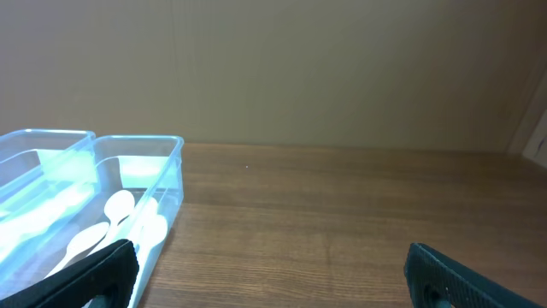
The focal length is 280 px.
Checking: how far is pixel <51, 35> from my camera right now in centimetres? About 54.8 cm
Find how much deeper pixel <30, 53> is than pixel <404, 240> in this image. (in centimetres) About 20.1 cm
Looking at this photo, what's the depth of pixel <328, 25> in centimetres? About 52.1 cm
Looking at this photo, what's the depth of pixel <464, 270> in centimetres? About 7.1 cm
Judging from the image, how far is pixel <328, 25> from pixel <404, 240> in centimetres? About 39.5 cm
